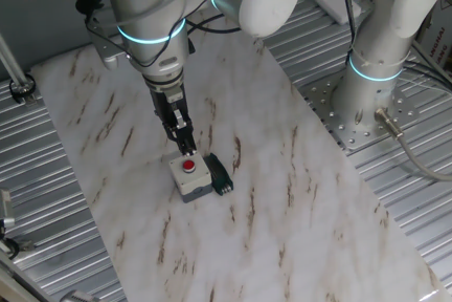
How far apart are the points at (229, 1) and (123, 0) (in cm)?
13.8
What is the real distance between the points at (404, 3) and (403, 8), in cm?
1.1
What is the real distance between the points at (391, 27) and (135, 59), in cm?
52.0
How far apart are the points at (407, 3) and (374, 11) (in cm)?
9.2
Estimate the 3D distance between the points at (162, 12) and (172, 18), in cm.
2.4
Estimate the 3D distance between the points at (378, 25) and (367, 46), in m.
0.06
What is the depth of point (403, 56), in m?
1.05
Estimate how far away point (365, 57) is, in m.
1.05
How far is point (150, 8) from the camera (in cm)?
64.2
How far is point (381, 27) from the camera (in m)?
0.97
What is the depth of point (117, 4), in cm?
64.5
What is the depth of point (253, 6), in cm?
62.0
